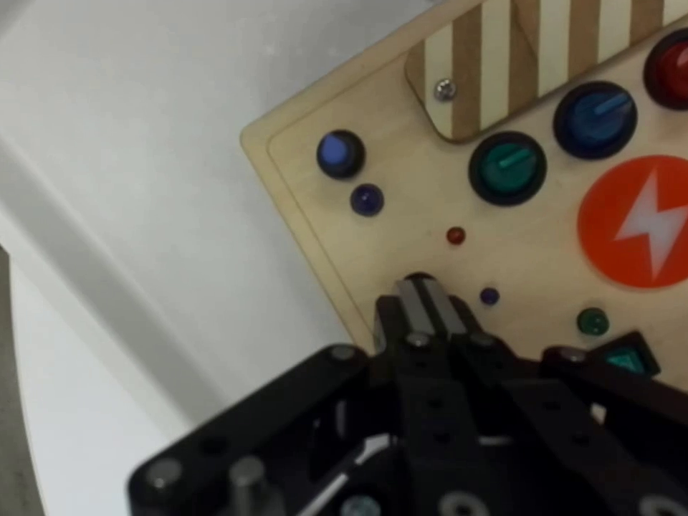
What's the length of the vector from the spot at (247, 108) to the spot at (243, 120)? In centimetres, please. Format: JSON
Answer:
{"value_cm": 0.5}
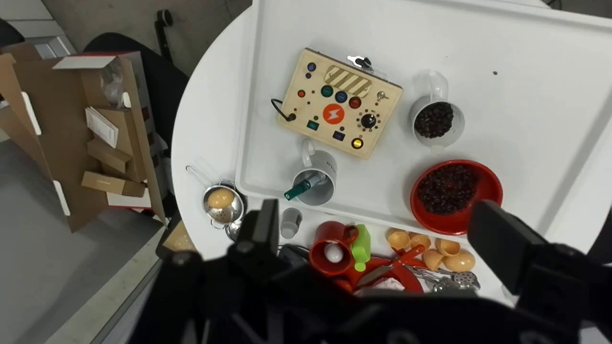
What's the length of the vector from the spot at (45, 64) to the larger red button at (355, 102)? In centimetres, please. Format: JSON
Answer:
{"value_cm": 72.6}
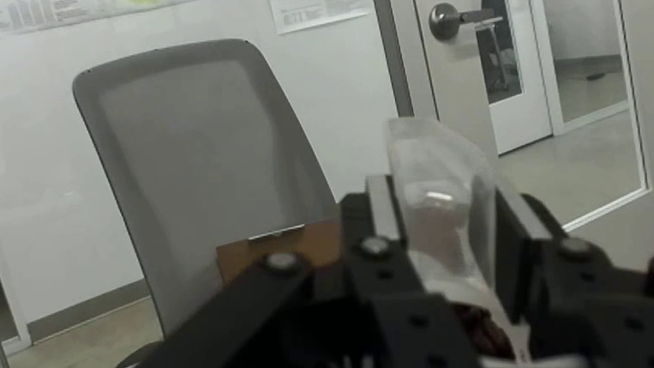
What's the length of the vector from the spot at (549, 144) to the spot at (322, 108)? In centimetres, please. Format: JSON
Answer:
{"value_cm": 92.3}
